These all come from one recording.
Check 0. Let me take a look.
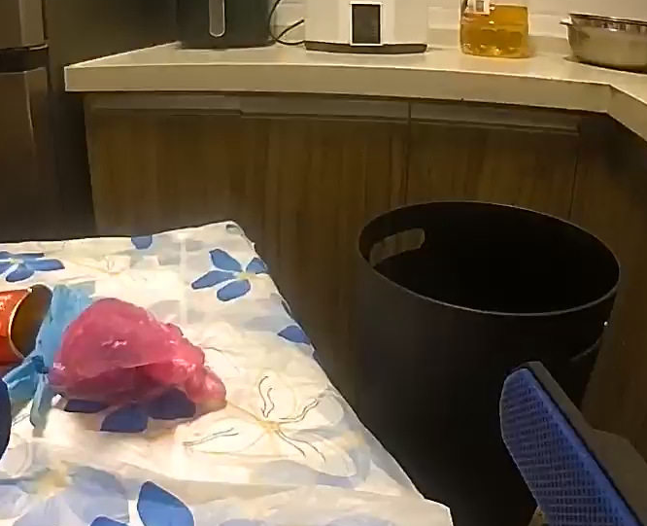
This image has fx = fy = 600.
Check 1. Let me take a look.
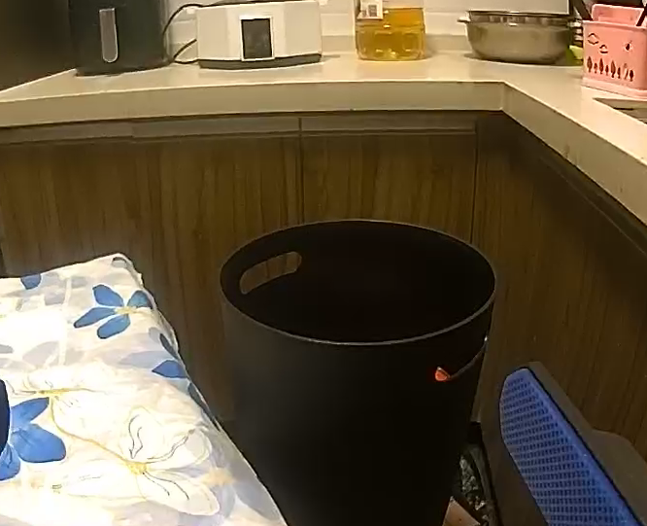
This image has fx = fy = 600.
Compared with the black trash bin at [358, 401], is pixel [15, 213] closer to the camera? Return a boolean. False
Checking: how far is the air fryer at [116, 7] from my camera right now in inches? Approximately 45.7 in.
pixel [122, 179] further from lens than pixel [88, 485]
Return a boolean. True
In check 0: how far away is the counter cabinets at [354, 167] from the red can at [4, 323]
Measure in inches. Roughly 29.1 in in a straight line.
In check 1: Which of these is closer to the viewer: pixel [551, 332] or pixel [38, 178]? I'd say pixel [551, 332].
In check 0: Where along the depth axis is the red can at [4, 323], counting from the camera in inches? Around 14.5 in.
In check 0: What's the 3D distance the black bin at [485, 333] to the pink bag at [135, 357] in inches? It's about 8.8 in.
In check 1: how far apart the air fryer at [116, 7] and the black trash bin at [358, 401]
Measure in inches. Around 43.3 in.
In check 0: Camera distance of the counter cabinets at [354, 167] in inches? Approximately 40.3 in.
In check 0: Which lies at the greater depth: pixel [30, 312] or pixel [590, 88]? Pixel [590, 88] is the more distant one.
